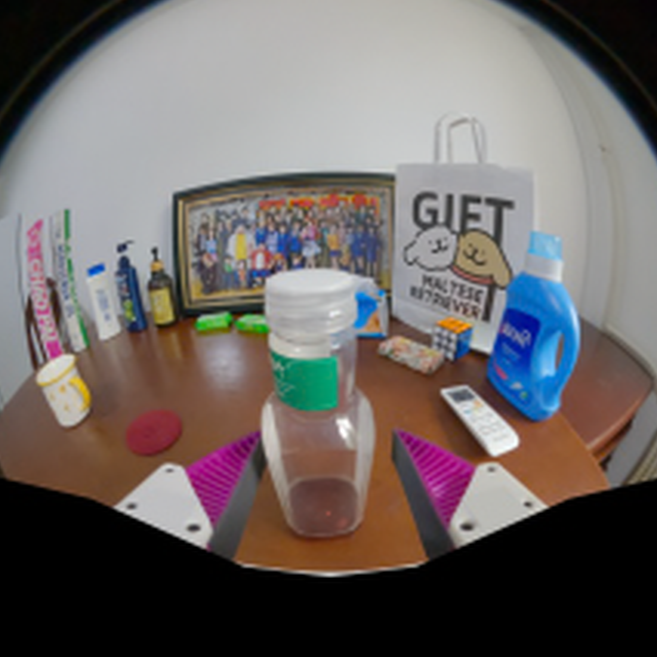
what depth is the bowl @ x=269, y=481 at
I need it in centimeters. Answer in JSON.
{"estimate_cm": null}
Locate a white gift bag and estimate the distance from the camera (centimeters). Answer in JSON.
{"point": [461, 251], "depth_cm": 43}
What's the camera's distance to the remote control? I need it in centimeters. Answer in JSON.
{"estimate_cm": 27}
